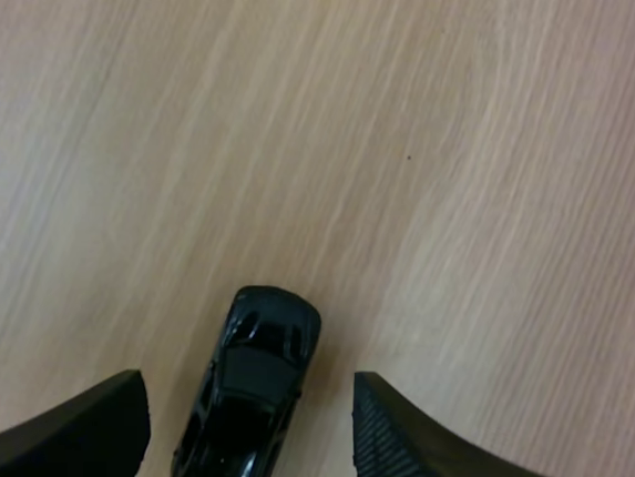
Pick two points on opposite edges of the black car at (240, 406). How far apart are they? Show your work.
Real span ≈ 2.7 cm
Edge pixels: (199, 390), (288, 425)
Span in pixels = √((288 - 199)² + (425 - 390)²) = 96 px
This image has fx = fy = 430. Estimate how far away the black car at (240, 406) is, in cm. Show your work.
Distance = focal length × real span / span in pixels = 430 × 2.7 / 96 = 12.1 cm
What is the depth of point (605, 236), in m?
0.148
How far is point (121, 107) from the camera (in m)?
0.134
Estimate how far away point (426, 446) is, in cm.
7.7
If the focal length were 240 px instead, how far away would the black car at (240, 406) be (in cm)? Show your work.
Distance = focal length × real span / span in pixels = 240 × 2.7 / 96 = 6.8 cm
